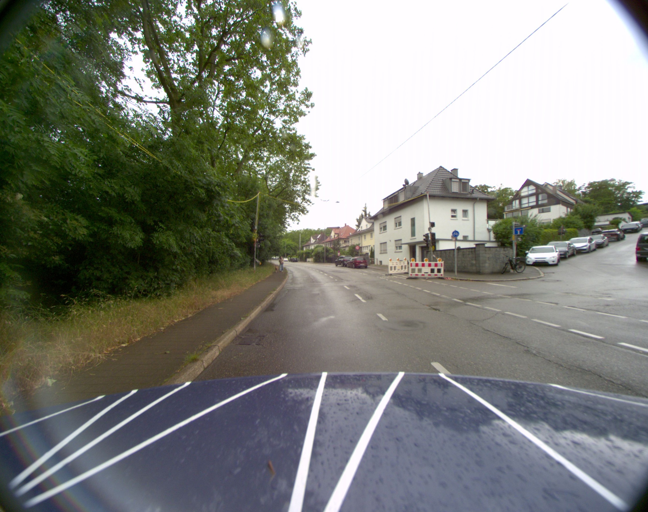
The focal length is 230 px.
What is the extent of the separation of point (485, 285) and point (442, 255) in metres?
6.81

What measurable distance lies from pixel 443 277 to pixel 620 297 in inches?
280

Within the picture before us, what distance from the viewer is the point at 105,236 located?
15.1ft

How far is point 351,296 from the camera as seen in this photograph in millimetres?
9417

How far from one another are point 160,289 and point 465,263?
16979mm

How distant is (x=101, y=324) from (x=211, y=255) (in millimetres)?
7233

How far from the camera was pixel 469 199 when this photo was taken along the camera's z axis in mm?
24845

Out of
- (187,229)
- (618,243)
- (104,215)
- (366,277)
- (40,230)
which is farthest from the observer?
(618,243)

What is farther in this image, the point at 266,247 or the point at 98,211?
the point at 266,247

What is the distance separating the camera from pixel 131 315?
413cm

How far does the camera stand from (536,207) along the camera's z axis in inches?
1975

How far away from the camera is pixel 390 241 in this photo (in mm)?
30993

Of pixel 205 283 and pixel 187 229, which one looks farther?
pixel 205 283

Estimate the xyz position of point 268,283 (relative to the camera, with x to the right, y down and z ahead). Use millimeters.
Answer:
(-3368, 1468, 13483)

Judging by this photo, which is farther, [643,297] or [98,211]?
[643,297]

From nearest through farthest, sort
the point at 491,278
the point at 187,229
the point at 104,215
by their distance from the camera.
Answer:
1. the point at 104,215
2. the point at 187,229
3. the point at 491,278

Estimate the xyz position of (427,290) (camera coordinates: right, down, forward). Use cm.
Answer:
(460, 146, 1024)

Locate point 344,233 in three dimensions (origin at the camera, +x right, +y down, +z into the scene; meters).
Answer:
(6.10, -8.23, 73.76)

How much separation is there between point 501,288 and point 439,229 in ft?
50.1

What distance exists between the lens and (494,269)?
14225 mm

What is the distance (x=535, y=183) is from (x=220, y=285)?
67.3 meters

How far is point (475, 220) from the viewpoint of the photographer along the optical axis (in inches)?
985

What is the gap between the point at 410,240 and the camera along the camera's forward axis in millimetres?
26422
